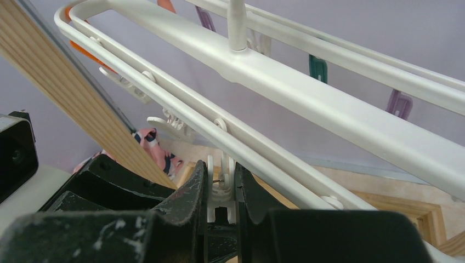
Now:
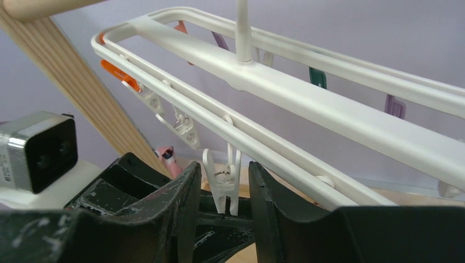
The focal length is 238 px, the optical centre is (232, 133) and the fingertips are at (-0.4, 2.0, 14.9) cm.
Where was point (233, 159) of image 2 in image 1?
[226, 166]
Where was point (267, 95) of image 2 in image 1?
[263, 90]
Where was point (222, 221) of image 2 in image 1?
[212, 231]
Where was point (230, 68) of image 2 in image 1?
[221, 56]
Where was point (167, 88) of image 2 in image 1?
[148, 80]
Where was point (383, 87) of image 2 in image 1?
[390, 81]
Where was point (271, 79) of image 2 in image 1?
[267, 72]
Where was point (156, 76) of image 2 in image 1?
[135, 67]
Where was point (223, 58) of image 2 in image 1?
[213, 44]
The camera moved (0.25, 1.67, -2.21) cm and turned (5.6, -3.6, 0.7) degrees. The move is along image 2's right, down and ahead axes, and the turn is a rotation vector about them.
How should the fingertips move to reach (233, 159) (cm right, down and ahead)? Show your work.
Match in image 1: (226, 166)
Lens distortion: small
Corrected for the turn = (226, 166) rotated by (-5.6, 3.6, -0.7) degrees = (242, 190)
Disparity in y = 190 − 159 = 31 px
Pixels from centre = 190 − 133 = 57 px
Depth = (focal length × move down − pixels from centre × move ahead) ÷ disparity = (238 × 1.67 − 57 × (-2.21)) ÷ 31 = (397.46 − (-125.97)) ÷ 31 = 523.43 ÷ 31 = 16.9 cm
Right of the camera = (x − centre x) × depth ÷ focal length = (233 − 232) × 16.9 ÷ 238 = 0.1 cm
Down from the camera = (y − centre y) × depth ÷ focal length = (159 − 133) × 16.9 ÷ 238 = 1.8 cm
Offset = (right, down, depth) − fingertips = (0.1, 1.8, 16.9) − (-0.4, 2.0, 14.9) = (0.5, -0.2, 2.0) cm
Between the fingers? maybe
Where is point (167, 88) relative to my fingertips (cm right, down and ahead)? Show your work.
Match in image 1: (148, 80)
Lens distortion: small
Corrected for the turn = (148, 80) rotated by (-5.6, 3.6, -0.7) degrees = (165, 106)
Disparity in y = 106 − 88 = 18 px
Pixels from centre = 106 − 133 = -27 px
Depth = (focal length × move down − pixels from centre × move ahead) ÷ disparity = (238 × 1.67 − (-27) × (-2.21)) ÷ 18 = (397.46 − 59.67) ÷ 18 = 337.79 ÷ 18 = 18.8 cm
Right of the camera = (x − centre x) × depth ÷ focal length = (167 − 232) × 18.8 ÷ 238 = -5.1 cm
Down from the camera = (y − centre y) × depth ÷ focal length = (88 − 133) × 18.8 ÷ 238 = -3.6 cm
Offset = (right, down, depth) − fingertips = (-5.1, -3.6, 18.8) − (-0.4, 2.0, 14.9) = (-4.7, -5.6, 3.9) cm
Between the fingers? no
